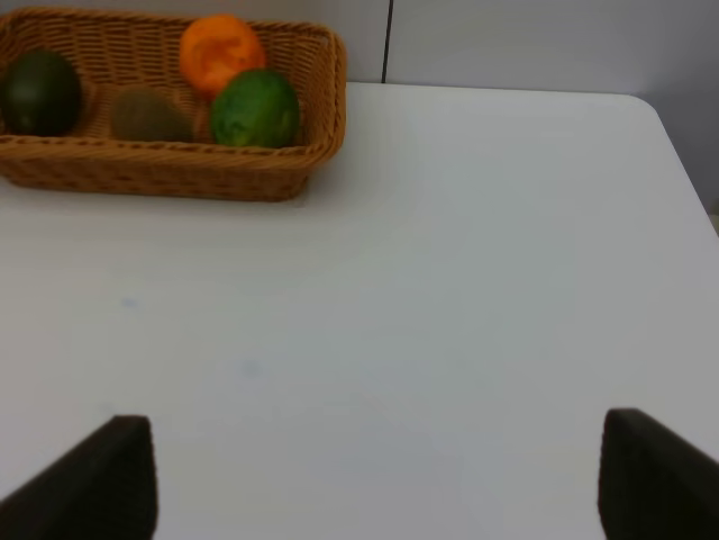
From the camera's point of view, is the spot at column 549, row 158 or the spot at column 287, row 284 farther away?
spot at column 549, row 158
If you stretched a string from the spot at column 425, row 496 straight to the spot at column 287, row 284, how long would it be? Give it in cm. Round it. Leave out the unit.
18
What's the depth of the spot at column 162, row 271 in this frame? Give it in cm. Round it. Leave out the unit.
49
